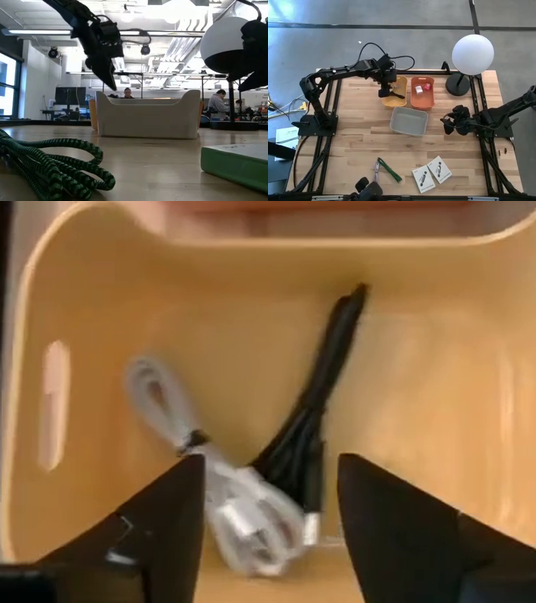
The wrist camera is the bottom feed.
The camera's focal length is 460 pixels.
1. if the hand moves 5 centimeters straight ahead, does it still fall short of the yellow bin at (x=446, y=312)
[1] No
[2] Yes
[2]
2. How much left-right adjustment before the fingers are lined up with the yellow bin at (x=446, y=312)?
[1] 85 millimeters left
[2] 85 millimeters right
[2]
